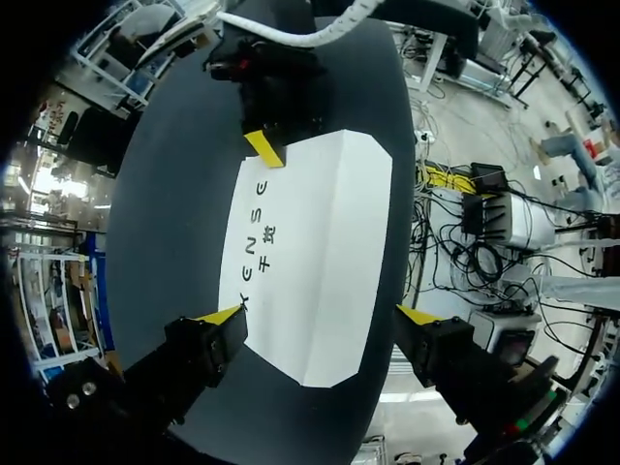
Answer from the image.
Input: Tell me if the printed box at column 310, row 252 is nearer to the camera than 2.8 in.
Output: no
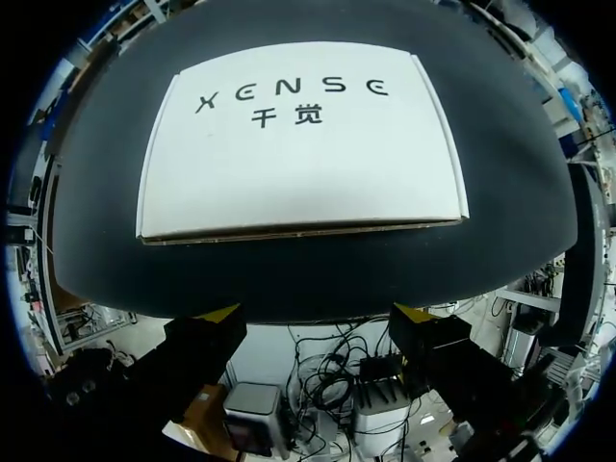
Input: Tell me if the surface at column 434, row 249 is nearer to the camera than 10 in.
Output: yes
